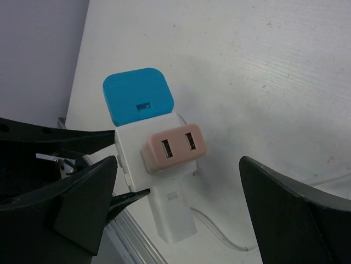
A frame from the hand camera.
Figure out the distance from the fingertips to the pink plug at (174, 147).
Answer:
Roughly 1.0cm
